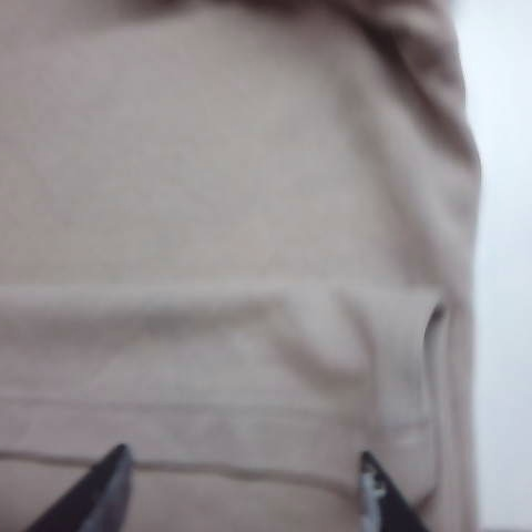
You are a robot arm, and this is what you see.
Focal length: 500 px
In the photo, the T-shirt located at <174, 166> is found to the left of the gripper.
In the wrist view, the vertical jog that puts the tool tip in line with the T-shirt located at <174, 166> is 1.0 cm up.
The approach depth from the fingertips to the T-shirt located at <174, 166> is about 12.9 cm.
